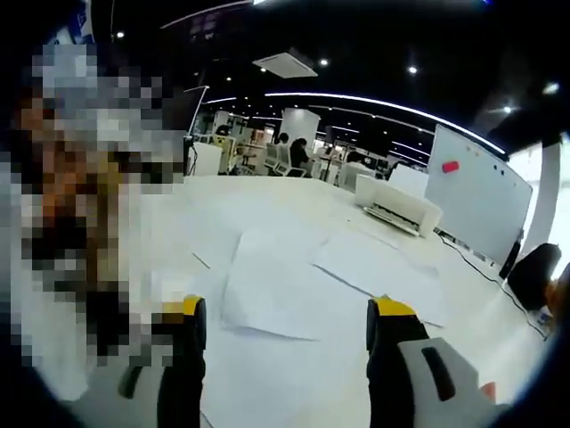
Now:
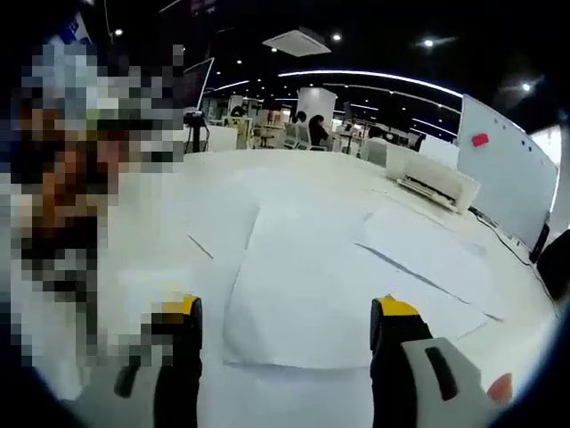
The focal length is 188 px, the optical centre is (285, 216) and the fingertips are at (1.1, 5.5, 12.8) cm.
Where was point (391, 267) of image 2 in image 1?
[341, 284]
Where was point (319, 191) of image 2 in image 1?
[291, 220]
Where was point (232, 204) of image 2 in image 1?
[222, 229]
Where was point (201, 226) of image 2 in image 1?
[194, 243]
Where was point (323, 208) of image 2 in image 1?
[292, 235]
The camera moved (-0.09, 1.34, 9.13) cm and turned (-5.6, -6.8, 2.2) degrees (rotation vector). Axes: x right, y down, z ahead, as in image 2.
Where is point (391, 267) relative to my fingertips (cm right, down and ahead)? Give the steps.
Match in image 1: (341, 284)
Lens distortion: too large to triangulate
Estimated depth ≈ 18.2 cm
Right of the camera ≈ 12.0 cm
Down from the camera ≈ 5.8 cm
Offset = (right, down, depth) − fingertips = (12.0, 5.8, 18.2) − (1.1, 5.5, 12.8) = (10.9, 0.3, 5.4) cm
Is that point where the fingertips would close? no
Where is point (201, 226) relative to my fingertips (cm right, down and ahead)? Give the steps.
Match in image 1: (194, 243)
Lens distortion: too large to triangulate
Estimated depth ≈ 20.4 cm
Right of the camera ≈ -9.8 cm
Down from the camera ≈ 1.1 cm
Offset = (right, down, depth) − fingertips = (-9.8, 1.1, 20.4) − (1.1, 5.5, 12.8) = (-10.9, -4.4, 7.6) cm
Is that point where the fingertips would close? no
